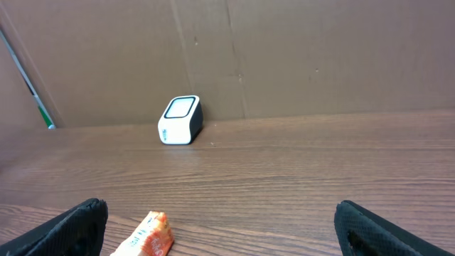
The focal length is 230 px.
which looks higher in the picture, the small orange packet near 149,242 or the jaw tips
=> the jaw tips
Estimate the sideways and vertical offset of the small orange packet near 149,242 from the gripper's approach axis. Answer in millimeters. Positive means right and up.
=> (-89, -162)
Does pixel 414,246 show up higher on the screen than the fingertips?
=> no
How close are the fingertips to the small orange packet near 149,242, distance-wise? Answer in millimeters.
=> 217
